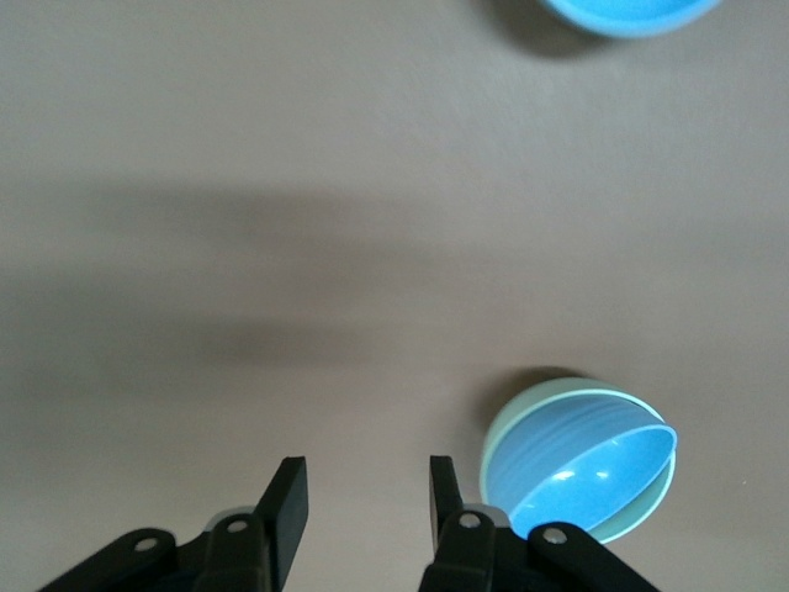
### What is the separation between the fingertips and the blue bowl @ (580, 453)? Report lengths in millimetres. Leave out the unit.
158

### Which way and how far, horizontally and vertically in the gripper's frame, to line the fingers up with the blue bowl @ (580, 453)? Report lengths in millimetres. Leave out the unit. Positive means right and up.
[114, -34]

